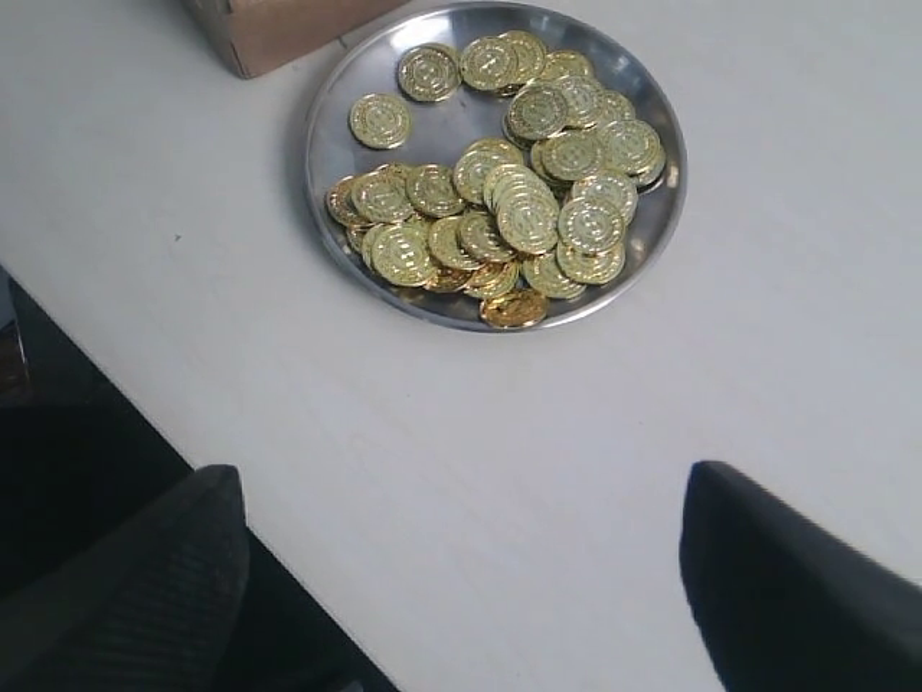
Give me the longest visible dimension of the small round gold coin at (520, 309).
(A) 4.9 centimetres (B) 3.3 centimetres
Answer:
(B) 3.3 centimetres
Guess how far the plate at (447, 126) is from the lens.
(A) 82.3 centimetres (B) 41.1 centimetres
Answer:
(B) 41.1 centimetres
